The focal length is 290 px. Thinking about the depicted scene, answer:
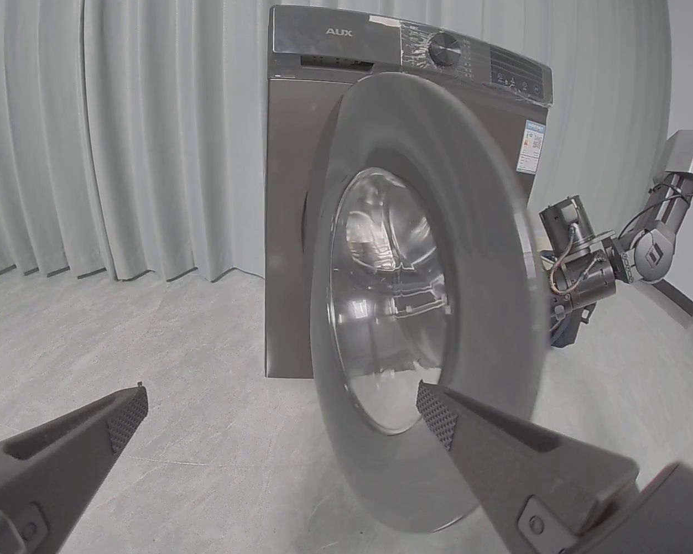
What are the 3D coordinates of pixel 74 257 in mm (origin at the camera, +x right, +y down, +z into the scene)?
(-1107, -52, 847)

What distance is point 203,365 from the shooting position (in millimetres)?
746

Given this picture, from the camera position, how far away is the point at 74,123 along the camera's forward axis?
0.620m

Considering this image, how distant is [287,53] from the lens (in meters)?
0.357

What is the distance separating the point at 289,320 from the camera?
0.647 m

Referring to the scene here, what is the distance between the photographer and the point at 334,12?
0.348 metres

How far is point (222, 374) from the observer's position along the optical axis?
737 mm

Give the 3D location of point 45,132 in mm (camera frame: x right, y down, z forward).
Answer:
(-1018, -493, 562)

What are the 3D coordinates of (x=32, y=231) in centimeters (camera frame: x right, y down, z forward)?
(-126.8, -15.4, 72.4)

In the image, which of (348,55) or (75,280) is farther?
(75,280)

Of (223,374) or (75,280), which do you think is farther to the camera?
(75,280)

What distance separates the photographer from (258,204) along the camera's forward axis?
95.5 cm

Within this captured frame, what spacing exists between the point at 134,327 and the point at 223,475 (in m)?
0.588

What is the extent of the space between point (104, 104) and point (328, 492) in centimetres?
127.6

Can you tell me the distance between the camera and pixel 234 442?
58.4 cm

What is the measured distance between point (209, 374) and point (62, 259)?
3.078 ft

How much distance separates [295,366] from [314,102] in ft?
2.018

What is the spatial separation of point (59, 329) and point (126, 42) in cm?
102.6

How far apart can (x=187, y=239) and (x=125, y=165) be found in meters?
0.383

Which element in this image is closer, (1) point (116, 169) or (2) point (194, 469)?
(2) point (194, 469)

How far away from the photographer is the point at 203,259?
40.35 inches

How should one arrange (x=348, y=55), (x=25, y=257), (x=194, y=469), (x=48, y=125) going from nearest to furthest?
(x=348, y=55) < (x=194, y=469) < (x=48, y=125) < (x=25, y=257)

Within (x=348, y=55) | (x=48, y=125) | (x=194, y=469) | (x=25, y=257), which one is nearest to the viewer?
(x=348, y=55)
